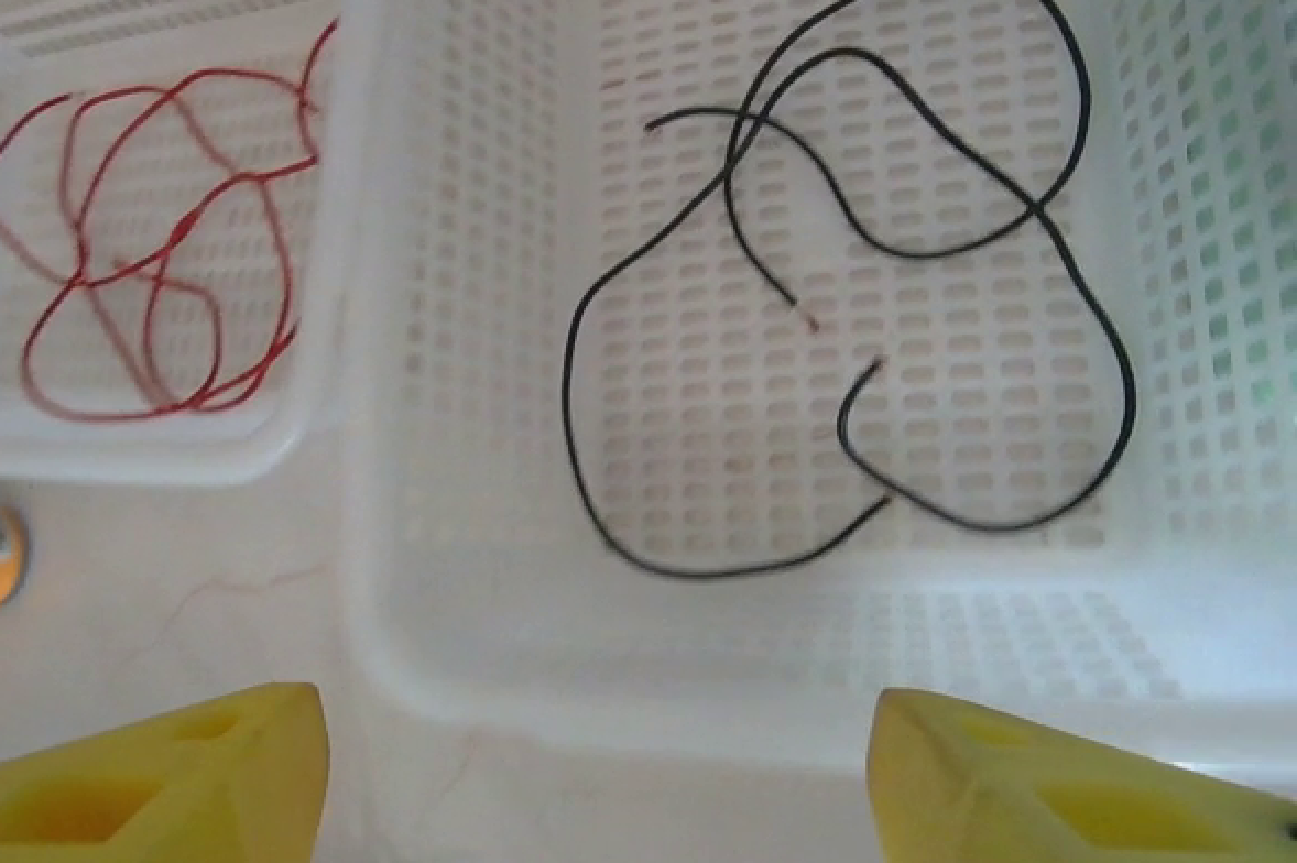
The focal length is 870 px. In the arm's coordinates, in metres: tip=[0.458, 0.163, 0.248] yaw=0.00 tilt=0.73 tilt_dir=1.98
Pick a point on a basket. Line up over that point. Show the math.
Basket: pixel (725, 661)
Where the gripper would land: (788, 640)
Gap right in the image ≈ -0.016 m
Gap up in the image ≈ -0.005 m
Image right, in the arm's axes = (cos(yaw), sin(yaw)) = (cos(0.00), sin(0.00)) = (1.000, 0.000)
Image up, in the arm's axes = (-sin(yaw), cos(yaw)) = (0.000, 1.000)
Move = gap right × image right + gap up × image up = -0.016 × (1.000, 0.000) + (-0.005) × (0.000, 1.000) = (-0.016, -0.005) m
New position = tip + move = (0.458, 0.163) + (-0.016, -0.005) = (0.442, 0.158) m
Length of the move = √((-0.016)² + (-0.005)²) = 0.017 m
Lined up before the move (within 0.02 m)? 0.017 < 0.02, so yes
